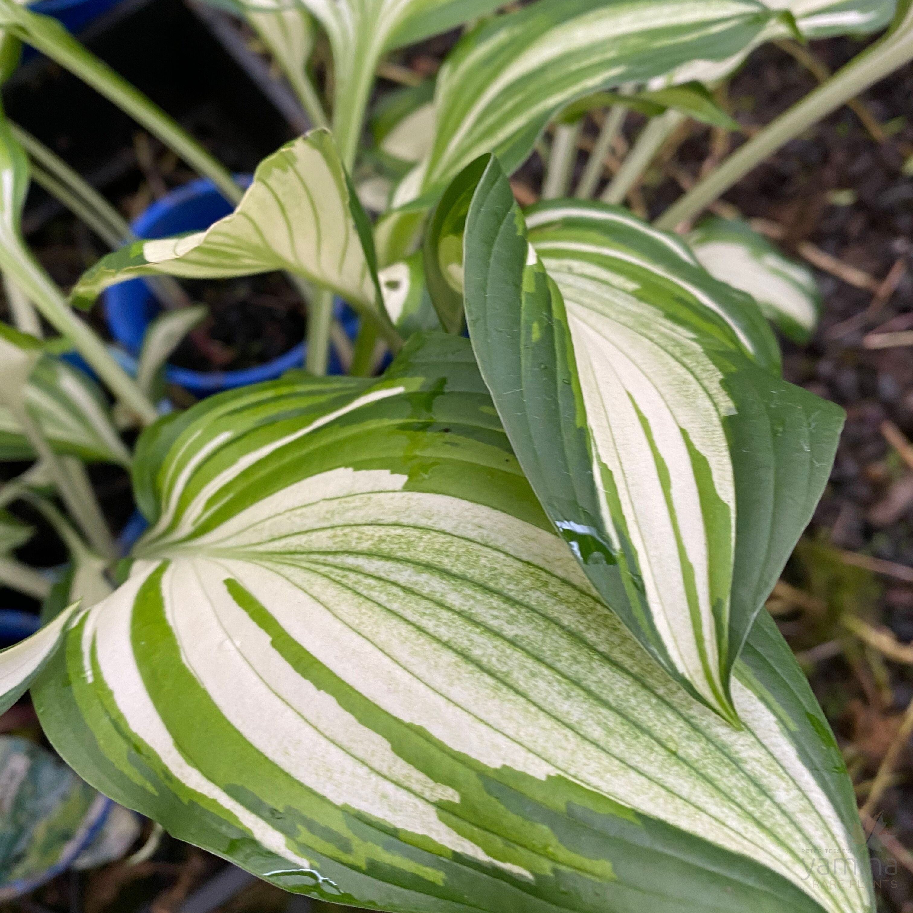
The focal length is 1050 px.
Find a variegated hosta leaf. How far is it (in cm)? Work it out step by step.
Position in the image: (645, 421)
Edge pixels: (495, 161), (732, 718)
Size in the image = sqrt((732 - 495)**2 + (718 - 161)**2) = 605 px
Real size ~ 14.8 cm
Depth = focal length * real size / size in the image = 1050 * 14.8 / 605 = 25.7 cm
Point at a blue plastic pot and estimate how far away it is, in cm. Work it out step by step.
Position in the image: (145, 308)
Edge pixels: (143, 213), (251, 383)
Size in the image = sqrt((251 - 143)**2 + (383 - 213)**2) = 201 px
Real size ~ 9.2 cm
Depth = focal length * real size / size in the image = 1050 * 9.2 / 201 = 48.1 cm
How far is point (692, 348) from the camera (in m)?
0.277
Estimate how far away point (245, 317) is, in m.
0.499
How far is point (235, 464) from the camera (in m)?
0.296
